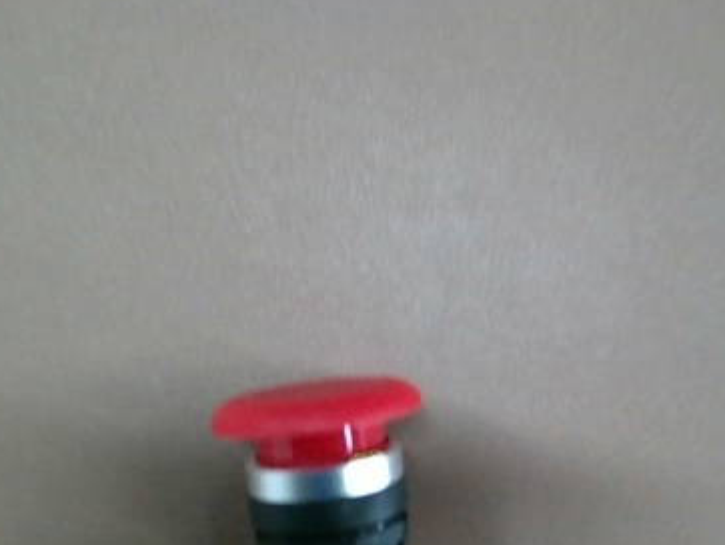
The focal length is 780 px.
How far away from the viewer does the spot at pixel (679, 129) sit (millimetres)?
164 mm
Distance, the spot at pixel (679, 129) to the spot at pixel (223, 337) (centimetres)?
10.7 cm
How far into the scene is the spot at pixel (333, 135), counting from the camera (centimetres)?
16.7 cm
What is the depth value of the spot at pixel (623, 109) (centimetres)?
16.5 cm
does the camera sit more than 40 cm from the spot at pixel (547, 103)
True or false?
False
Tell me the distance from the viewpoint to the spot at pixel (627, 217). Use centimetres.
16.3 cm
